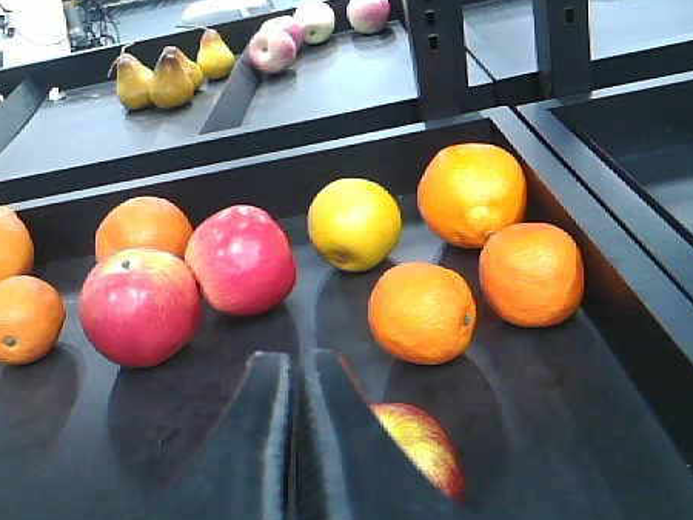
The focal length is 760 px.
<question>Would you say point <419, 405> sits under 0.2 m away from the camera?</question>
<answer>no</answer>
<question>What's the camera depth reading for point <550, 225>?</question>
<answer>around 0.569 m</answer>
<question>what is distance of point <248, 402> to the camera</question>
<answer>around 0.099 m</answer>
<question>Order point <416, 76> and point <3, 151> by distance to the camera: which is closest?</question>
<answer>point <416, 76></answer>
